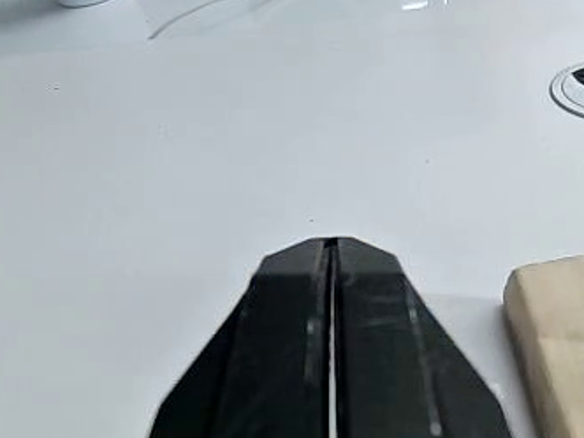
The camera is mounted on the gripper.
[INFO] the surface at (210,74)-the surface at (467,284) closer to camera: the surface at (467,284)
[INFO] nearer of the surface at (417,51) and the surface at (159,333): the surface at (159,333)
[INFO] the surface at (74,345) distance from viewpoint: 202 millimeters
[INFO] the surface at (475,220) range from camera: 211 millimeters
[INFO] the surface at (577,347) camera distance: 141 millimeters
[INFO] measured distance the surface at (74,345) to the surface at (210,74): 209 millimeters
